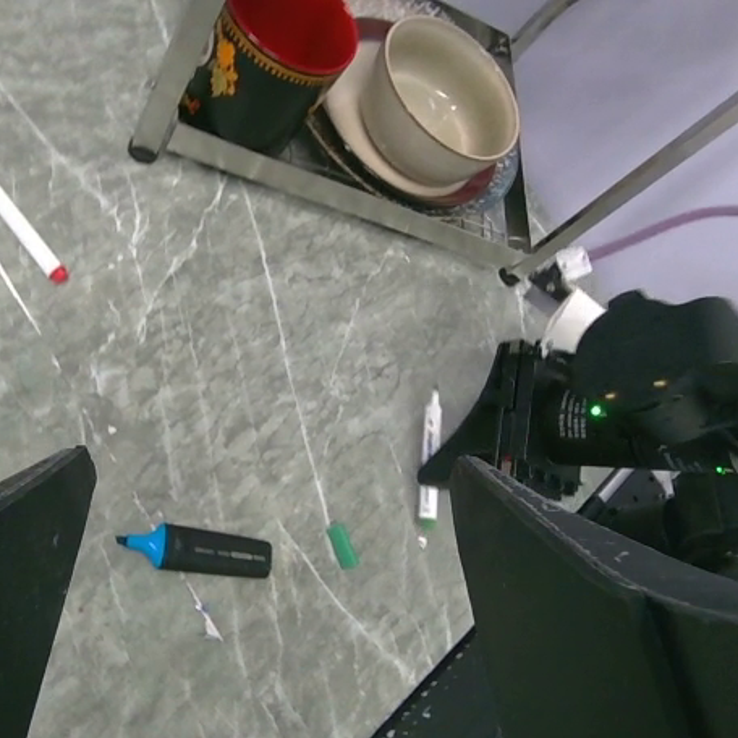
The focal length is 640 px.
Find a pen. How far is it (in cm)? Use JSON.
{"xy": [41, 251], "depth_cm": 42.0}
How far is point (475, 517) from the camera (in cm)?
12.8
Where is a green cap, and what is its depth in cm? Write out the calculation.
Pixel: (347, 554)
Opposite edges: (333, 523), (350, 566)
Size in the image = sqrt((350 - 333)^2 + (566 - 523)^2) = 46 px
Actual size ≈ 3.2 cm
Depth = focal length * actual size / size in the image = 640 * 3.2 / 46 = 44.5 cm
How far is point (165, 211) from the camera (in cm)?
48.5
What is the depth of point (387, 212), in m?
0.558
